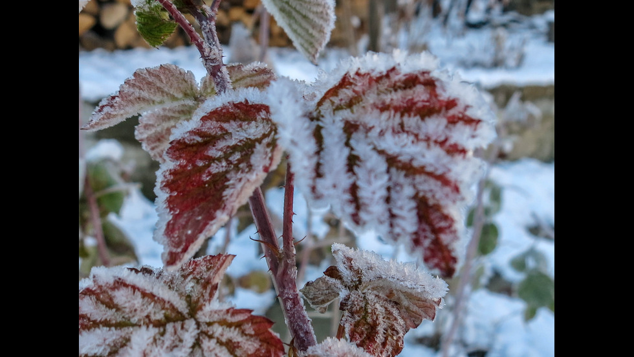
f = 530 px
To fit around the stem with thorns at <284, 268>, the fingers should spread 7 millimetres.
